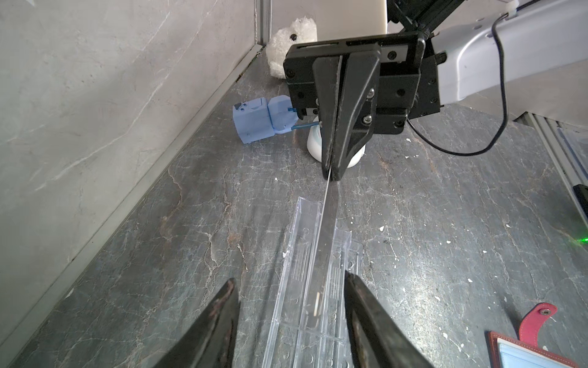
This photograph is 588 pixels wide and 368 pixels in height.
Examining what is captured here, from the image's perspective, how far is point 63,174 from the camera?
0.719ft

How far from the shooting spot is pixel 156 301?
0.23 meters

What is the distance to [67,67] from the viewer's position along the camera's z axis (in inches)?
7.70

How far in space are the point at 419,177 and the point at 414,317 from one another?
8.47 inches

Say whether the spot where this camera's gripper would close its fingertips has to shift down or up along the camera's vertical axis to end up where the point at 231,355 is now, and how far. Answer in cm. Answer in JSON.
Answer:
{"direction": "down", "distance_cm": 2.0}

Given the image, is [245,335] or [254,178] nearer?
[245,335]

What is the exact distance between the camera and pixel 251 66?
482 mm

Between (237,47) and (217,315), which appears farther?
(237,47)

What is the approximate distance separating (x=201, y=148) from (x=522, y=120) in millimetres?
792

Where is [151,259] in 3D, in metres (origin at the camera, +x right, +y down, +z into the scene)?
(-0.173, 0.096, 0.250)

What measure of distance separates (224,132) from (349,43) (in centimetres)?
27.2

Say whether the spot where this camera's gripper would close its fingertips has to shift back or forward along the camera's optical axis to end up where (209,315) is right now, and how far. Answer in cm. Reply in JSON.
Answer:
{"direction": "back", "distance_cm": 2.0}

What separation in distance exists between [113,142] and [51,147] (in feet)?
0.20

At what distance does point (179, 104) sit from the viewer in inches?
13.95

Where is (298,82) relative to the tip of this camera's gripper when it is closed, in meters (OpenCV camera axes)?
(0.005, -0.122, 0.075)

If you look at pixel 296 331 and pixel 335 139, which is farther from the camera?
pixel 296 331

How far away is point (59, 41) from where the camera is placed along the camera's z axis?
7.31 inches

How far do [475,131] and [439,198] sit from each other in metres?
0.24

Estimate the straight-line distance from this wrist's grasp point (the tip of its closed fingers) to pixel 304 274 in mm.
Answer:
183

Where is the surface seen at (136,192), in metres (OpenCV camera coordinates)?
(-0.225, 0.024, 0.295)

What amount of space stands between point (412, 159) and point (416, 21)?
0.26 m

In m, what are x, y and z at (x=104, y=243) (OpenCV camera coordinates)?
(-0.236, 0.081, 0.256)

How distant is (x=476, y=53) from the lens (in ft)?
0.63

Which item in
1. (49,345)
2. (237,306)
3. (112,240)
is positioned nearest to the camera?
(237,306)

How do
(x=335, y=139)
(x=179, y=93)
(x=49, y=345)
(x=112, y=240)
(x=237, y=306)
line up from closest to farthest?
(x=237, y=306)
(x=335, y=139)
(x=49, y=345)
(x=112, y=240)
(x=179, y=93)

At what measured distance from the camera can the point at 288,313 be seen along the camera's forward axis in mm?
239

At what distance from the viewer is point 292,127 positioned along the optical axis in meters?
0.34
